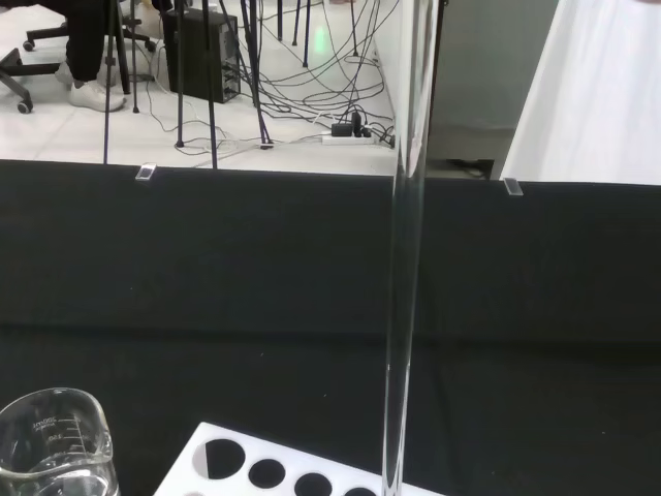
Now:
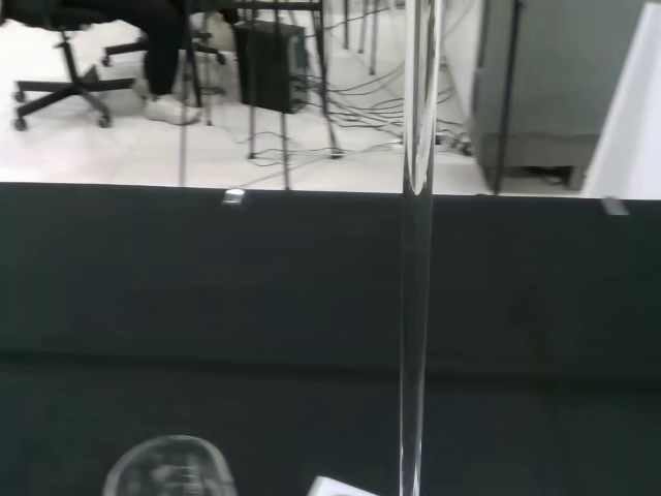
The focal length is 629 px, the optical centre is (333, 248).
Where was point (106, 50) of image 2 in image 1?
[29, 34]
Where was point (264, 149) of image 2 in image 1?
[193, 137]
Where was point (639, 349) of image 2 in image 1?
[522, 314]
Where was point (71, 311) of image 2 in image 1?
out of view
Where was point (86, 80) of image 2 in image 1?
[7, 64]
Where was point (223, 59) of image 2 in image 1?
[152, 46]
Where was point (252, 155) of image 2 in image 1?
[181, 143]
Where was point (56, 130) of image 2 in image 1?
out of view
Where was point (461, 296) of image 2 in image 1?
[362, 267]
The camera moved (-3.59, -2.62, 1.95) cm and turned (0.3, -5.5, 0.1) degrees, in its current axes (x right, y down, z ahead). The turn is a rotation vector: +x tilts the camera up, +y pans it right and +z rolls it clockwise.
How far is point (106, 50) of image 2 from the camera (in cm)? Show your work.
Match in image 1: (29, 34)
Lens distortion: small
Without the rotation = (29, 34) rotated by (-0.3, 5.5, -0.1) degrees = (100, 47)
Parallax in x = 100 - 106 = -6 px, too small to triangulate
Depth by eye ≈ 354.3 cm
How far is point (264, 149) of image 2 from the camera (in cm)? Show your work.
Match in image 1: (193, 137)
Lens distortion: small
Without the rotation = (193, 137) rotated by (-0.3, 5.5, -0.1) degrees = (255, 142)
Parallax in x = 255 - 264 = -9 px, too small to triangulate
Depth by eye ≈ 263.0 cm
